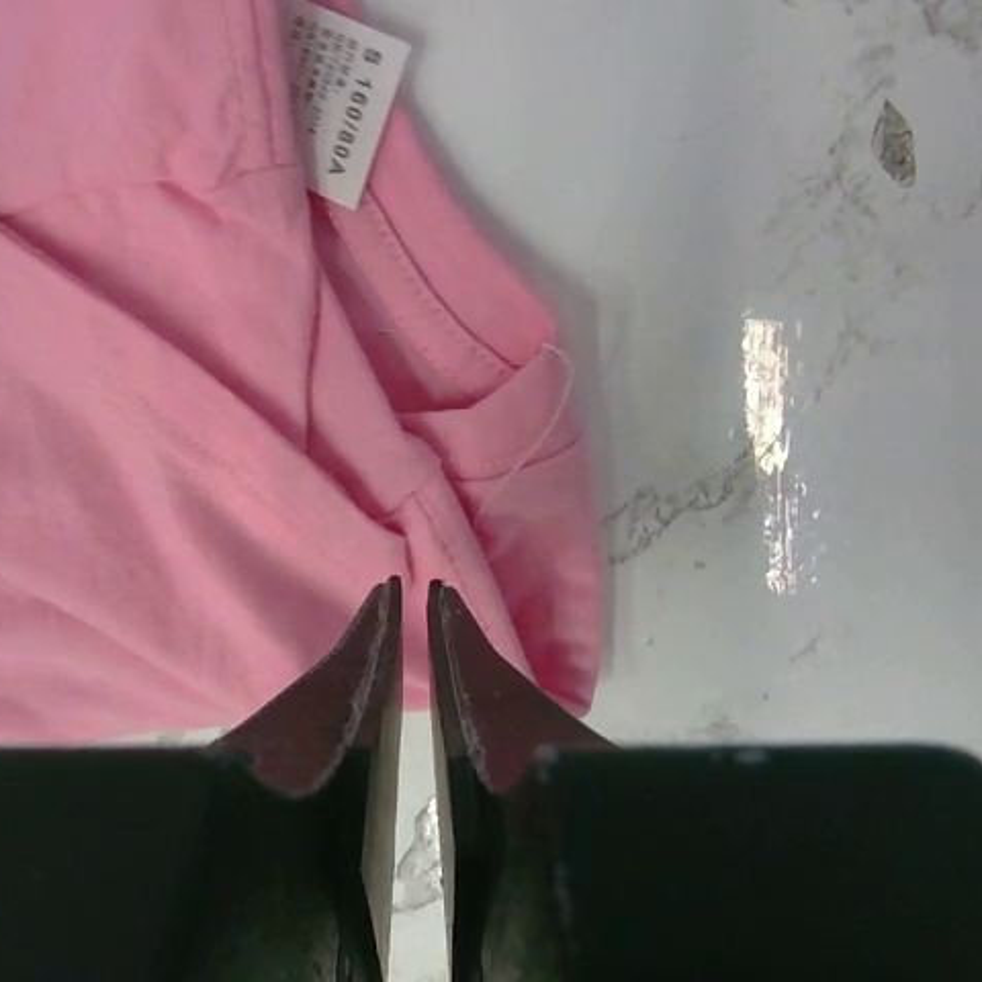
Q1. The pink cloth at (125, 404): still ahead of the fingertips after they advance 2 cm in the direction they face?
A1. yes

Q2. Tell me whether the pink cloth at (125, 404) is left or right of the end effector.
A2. Left!

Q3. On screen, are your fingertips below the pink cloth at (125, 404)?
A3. Yes.

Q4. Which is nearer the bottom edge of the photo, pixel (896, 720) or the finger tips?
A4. Pixel (896, 720) is closer to the bottom edge than the finger tips.

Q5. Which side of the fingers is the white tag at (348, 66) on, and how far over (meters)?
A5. Probably 0.012 m left.

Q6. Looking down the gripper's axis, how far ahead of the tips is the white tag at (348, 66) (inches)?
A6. About 3.0 in along the axis.

